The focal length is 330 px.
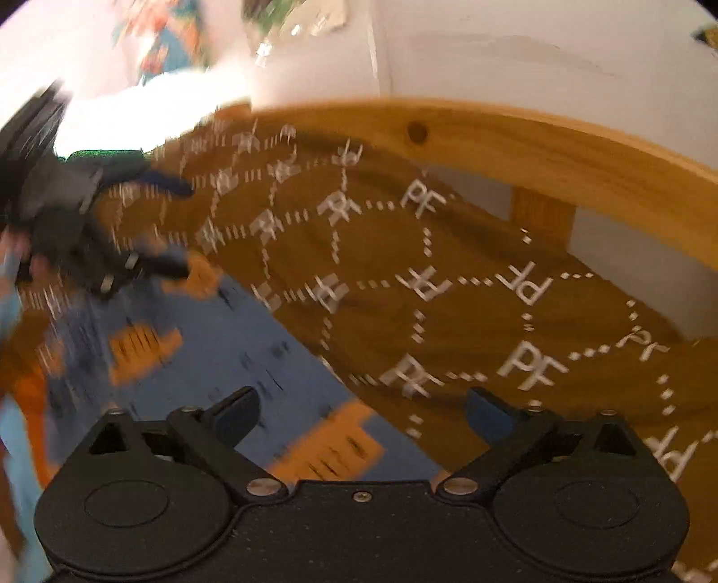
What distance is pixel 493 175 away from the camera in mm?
219

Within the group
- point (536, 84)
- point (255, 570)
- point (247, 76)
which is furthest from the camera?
point (247, 76)

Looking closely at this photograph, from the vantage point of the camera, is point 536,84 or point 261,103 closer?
point 536,84

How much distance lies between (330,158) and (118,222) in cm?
27.5

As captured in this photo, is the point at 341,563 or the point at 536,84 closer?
the point at 341,563

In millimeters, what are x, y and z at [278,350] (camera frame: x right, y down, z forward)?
(-65, 30, 249)

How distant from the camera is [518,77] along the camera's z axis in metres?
0.20

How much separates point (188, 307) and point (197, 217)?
122mm

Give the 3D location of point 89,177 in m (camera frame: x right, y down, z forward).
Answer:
(-0.246, -0.119, 0.208)

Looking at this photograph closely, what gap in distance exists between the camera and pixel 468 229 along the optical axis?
0.24 meters

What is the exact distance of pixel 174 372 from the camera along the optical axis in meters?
0.24

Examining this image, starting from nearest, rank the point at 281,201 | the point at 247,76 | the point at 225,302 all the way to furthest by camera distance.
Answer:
the point at 225,302 < the point at 281,201 < the point at 247,76

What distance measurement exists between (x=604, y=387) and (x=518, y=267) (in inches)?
4.22

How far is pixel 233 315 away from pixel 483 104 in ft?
0.88

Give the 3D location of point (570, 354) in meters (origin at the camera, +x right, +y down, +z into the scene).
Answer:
(0.122, 0.026, 0.170)

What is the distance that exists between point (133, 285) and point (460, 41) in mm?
388

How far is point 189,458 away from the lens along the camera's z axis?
0.07m

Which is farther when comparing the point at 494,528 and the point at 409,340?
the point at 409,340

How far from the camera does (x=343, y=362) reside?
238 millimetres

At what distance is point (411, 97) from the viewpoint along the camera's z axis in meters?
0.30

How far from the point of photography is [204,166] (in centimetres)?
35.8

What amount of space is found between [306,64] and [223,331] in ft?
1.26

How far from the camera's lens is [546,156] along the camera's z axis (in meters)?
0.18
